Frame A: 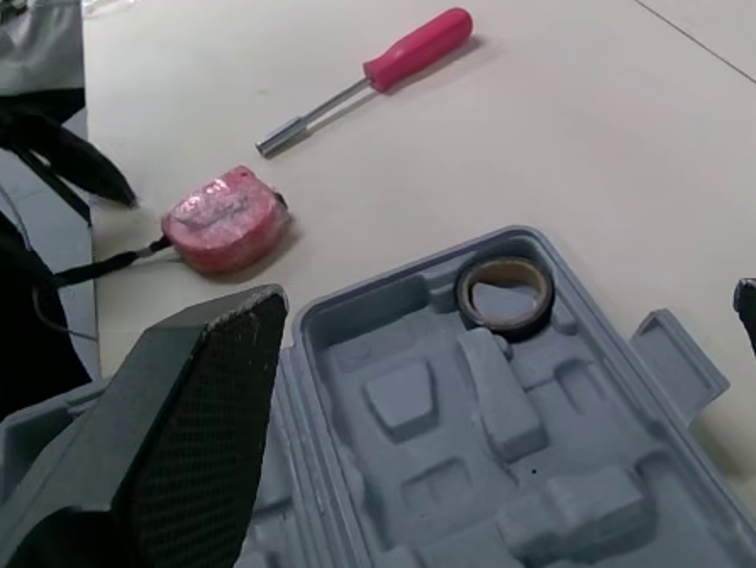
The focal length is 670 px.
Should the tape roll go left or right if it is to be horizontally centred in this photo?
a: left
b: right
a
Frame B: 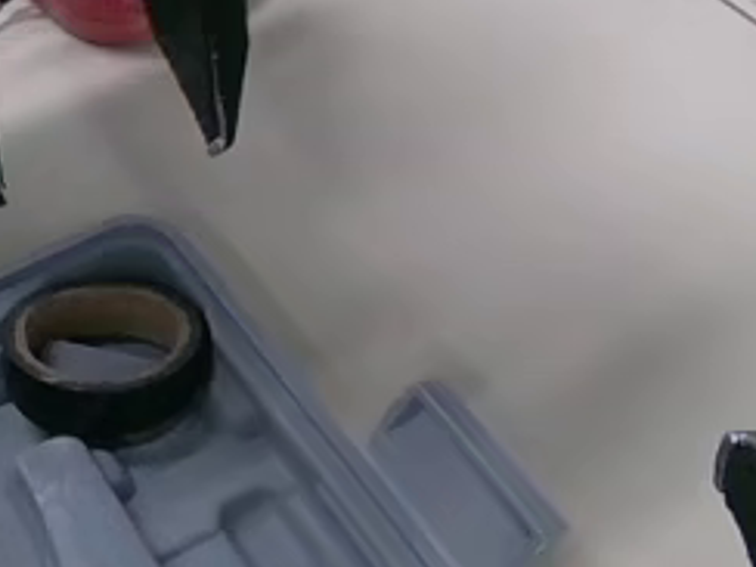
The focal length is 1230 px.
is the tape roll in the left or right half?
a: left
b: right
a
